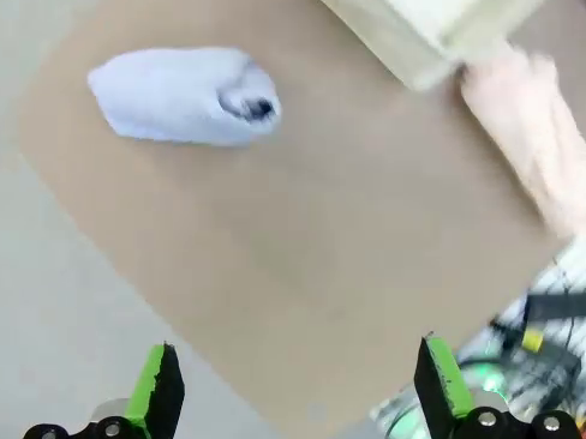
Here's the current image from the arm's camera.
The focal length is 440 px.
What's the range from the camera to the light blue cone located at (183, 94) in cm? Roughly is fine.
31 cm

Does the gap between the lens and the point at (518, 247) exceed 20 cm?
Yes

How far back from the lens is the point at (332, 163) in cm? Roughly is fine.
46 cm

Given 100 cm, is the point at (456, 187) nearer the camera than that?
Yes

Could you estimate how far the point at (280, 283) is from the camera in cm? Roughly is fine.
49 cm

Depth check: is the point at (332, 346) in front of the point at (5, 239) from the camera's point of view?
Yes

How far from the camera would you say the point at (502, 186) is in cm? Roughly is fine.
46 cm

